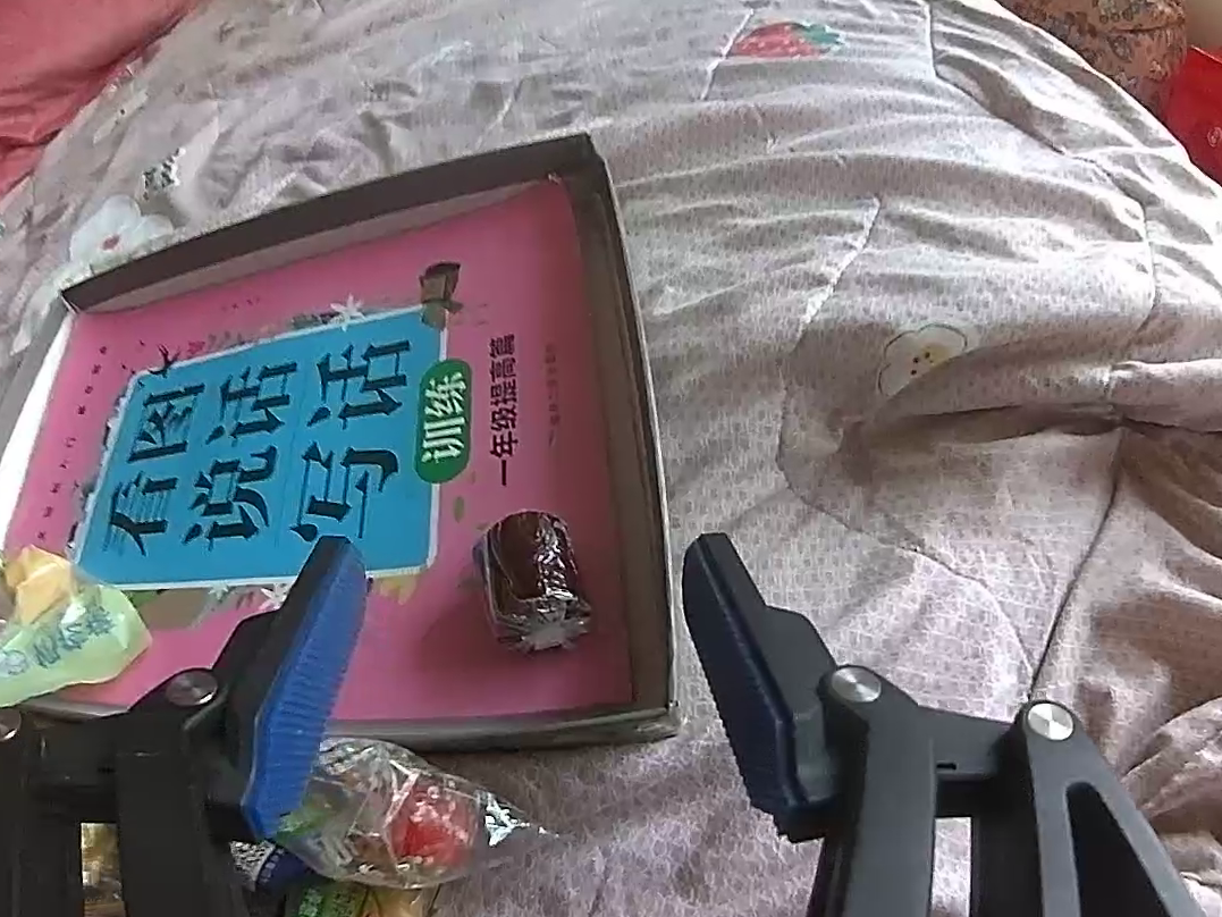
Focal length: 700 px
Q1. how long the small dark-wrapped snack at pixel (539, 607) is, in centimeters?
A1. 3.6cm

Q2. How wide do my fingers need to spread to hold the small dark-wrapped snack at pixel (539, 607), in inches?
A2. 0.9in

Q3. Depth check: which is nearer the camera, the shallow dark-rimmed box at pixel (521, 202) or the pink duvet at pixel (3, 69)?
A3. the shallow dark-rimmed box

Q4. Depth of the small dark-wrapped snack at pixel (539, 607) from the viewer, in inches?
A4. 6.4in

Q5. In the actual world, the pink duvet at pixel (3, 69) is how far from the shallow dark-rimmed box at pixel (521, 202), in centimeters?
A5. 71.1cm

